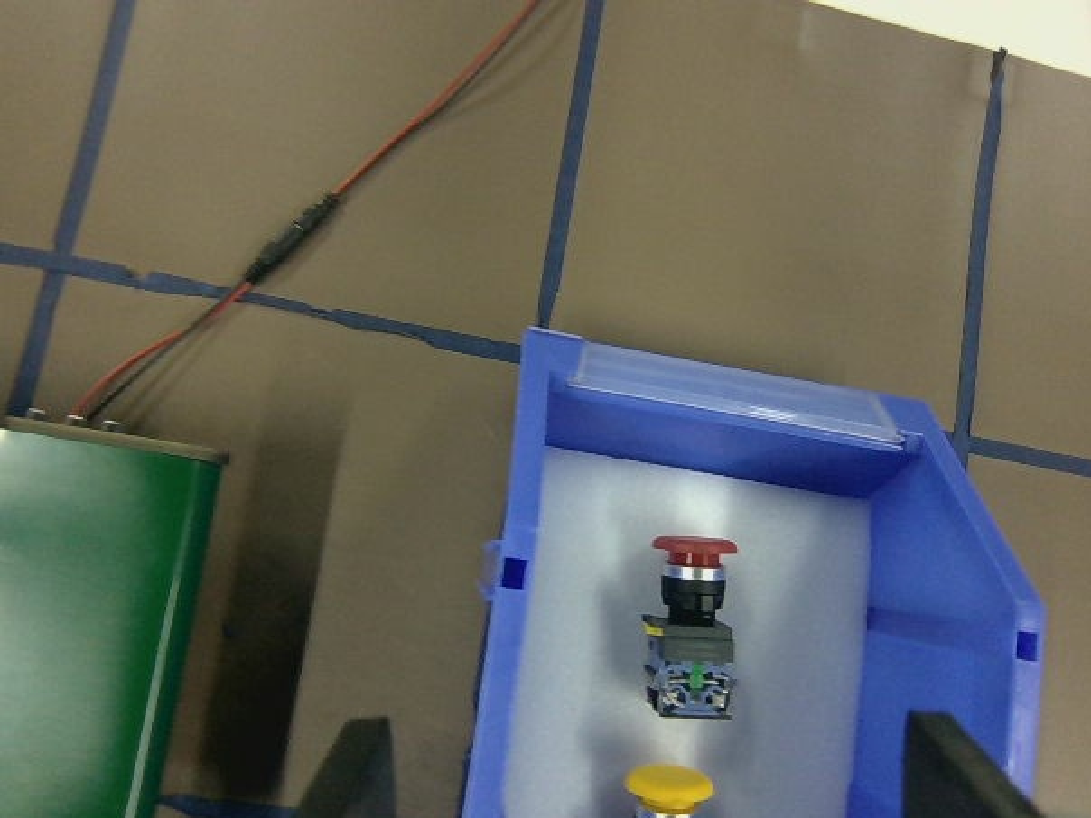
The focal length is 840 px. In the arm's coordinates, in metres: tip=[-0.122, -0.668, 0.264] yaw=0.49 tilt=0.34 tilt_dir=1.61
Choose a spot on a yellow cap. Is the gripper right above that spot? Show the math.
Yellow cap: at (663, 786)
Going straight down, the gripper lands at: (535, 654)
Error right in the image ≈ 0.053 m
Error up in the image ≈ -0.056 m
Image right, in the arm's axes = (cos(yaw), sin(yaw)) = (cos(0.49), sin(0.49)) = (0.882, 0.471)
Image up, in the arm's axes = (-sin(yaw), cos(yaw)) = (-0.471, 0.882)
Move = error right × image right + error up × image up = 0.053 × (0.882, 0.471) + (-0.056) × (-0.471, 0.882) = (0.073, -0.024) m
New position = tip + move = (-0.122, -0.668) + (0.073, -0.024) = (-0.049, -0.692) m
Length of the move = √(0.073² + (-0.024)²) = 0.077 m
Lined up (within 0.02 m)? 0.077 ≥ 0.02, so no
